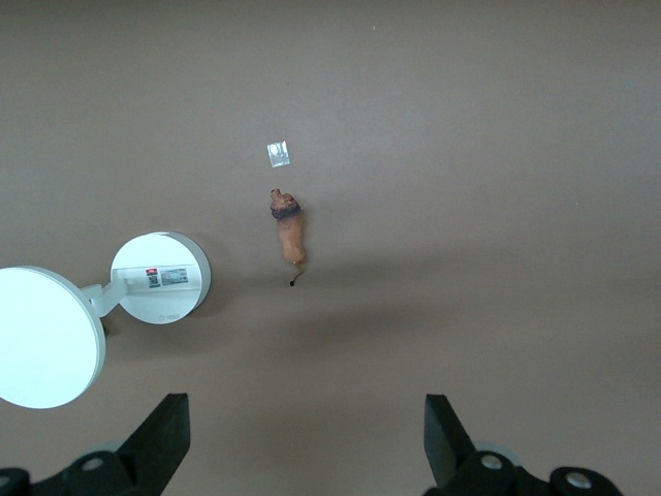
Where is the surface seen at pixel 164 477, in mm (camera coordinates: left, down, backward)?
(55, 73, -129)

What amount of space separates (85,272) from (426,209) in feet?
1.54

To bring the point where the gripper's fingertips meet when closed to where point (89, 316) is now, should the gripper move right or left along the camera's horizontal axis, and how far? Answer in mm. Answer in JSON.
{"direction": "left", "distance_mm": 177}

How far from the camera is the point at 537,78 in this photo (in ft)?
1.64

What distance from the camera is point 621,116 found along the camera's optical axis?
506mm

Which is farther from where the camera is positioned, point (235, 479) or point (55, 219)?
point (235, 479)

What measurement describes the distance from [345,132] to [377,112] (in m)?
0.05

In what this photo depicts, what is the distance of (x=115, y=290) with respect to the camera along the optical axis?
1.549 feet

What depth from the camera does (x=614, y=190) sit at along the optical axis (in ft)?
1.71

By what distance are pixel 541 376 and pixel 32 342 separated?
594mm

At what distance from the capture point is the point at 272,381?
565 millimetres

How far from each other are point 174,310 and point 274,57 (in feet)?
1.14

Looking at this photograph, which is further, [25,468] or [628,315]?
[25,468]

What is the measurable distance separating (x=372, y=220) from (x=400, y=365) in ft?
0.68

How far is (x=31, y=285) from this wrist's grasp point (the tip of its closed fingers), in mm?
261

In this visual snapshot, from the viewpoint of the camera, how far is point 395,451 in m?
0.58

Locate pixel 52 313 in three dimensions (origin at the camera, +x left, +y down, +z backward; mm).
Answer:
(216, 47, -305)

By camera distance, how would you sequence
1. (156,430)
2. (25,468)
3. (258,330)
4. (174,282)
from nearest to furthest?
(156,430) < (174,282) < (258,330) < (25,468)

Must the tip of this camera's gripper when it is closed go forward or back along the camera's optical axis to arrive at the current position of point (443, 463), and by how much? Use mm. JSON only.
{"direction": "back", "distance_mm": 41}

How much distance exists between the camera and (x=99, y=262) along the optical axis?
1.775 feet

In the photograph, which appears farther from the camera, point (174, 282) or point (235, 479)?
point (235, 479)

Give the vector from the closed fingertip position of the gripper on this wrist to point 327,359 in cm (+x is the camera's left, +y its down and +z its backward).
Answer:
(-0.2, 8.6, -39.5)

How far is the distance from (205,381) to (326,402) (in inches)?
6.91

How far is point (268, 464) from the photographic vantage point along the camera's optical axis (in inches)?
23.00

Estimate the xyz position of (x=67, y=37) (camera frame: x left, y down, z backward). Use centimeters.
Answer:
(33.3, -26.9, -49.7)

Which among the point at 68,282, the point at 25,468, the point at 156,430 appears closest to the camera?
the point at 156,430

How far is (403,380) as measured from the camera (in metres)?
0.56
